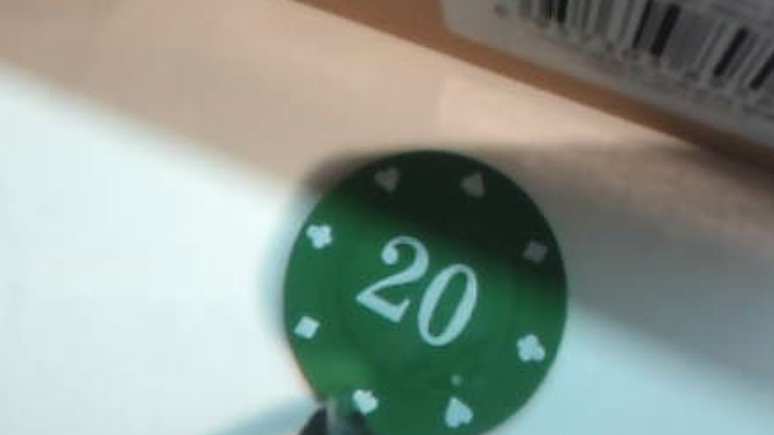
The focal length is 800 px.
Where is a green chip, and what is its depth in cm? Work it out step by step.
Position in the image: (428, 290)
Edges: (309, 214), (543, 376)
Size in the image = √((543 − 309)² + (376 − 214)²) = 285 px
Physical size ≈ 3.9 cm
Depth = focal length × physical size ÷ size in the image = 800 × 3.9 ÷ 285 = 10.9 cm
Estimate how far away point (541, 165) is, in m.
0.114
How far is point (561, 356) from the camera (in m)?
0.106
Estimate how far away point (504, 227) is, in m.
0.111
